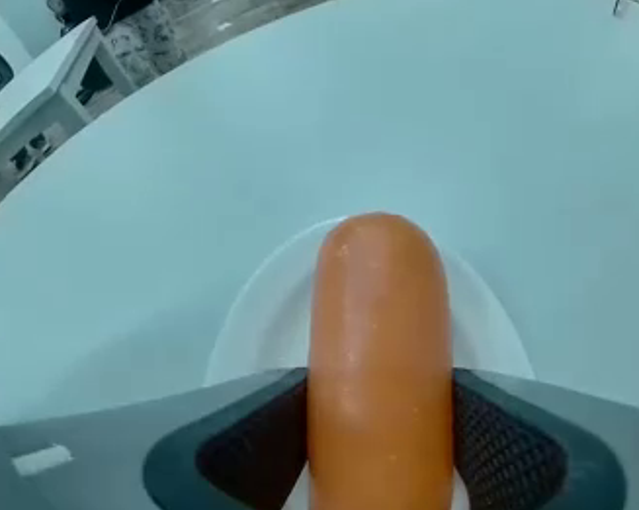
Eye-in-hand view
Q: Nearer to camera: the spot at pixel (552, 374), or the small white plate at (249, 307)?
A: The spot at pixel (552, 374)
Q: Depth ordering question: the spot at pixel (167, 143) in front of the orange sausage at (382, 401) relative to the camera? Reply YES or NO.
A: NO
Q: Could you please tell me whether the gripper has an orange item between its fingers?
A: Yes, there is an orange item between the gripper's fingers.
Q: So how far away from us is the spot at pixel (428, 489) in this picture?
A: 8.3 cm
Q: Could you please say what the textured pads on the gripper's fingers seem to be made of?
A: Black rubber, it seems
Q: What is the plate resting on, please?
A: A white tabletop
